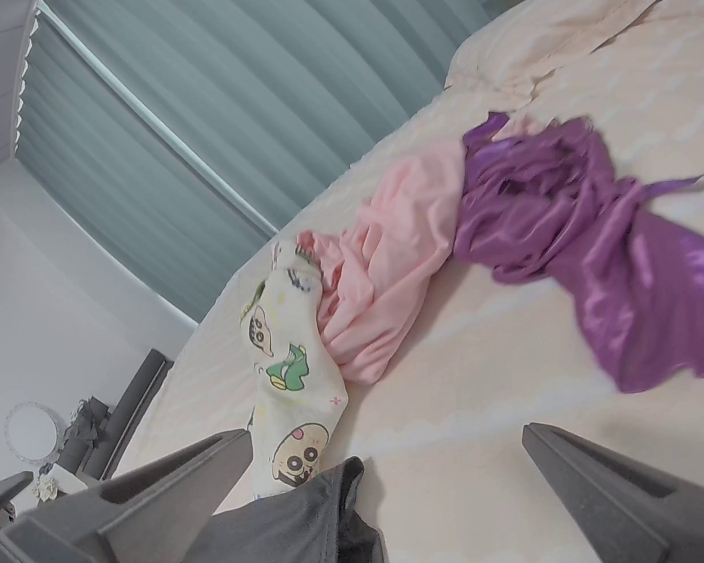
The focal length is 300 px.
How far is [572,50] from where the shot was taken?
31.0 centimetres

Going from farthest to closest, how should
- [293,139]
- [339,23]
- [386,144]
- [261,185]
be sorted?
[261,185] > [293,139] > [339,23] > [386,144]

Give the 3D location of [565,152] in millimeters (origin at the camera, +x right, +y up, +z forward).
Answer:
(145, 90, 164)

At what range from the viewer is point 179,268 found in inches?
90.55

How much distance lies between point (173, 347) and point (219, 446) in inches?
118.57

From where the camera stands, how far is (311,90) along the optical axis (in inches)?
50.22

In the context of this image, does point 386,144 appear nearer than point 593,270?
No

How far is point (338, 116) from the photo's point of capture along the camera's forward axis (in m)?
1.34

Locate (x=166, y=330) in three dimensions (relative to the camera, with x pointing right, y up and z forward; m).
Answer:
(-1.758, -0.448, 2.544)

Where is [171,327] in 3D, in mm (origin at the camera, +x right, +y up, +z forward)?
(-1723, -431, 2581)

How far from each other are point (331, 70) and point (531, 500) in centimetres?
154.7

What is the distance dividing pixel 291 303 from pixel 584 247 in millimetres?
205

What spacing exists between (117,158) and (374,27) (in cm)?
184.4

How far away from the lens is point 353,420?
221 millimetres

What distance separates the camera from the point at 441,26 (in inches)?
38.93

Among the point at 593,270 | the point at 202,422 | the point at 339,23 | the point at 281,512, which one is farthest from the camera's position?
the point at 339,23

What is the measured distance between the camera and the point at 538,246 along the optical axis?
15.3cm

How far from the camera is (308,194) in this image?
1.66 metres

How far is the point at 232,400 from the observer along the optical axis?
0.44 m

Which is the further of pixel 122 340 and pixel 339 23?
pixel 122 340

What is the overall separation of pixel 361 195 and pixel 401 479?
1.967 feet

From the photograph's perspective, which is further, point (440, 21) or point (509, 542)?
point (440, 21)

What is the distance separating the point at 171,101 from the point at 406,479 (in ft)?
6.50
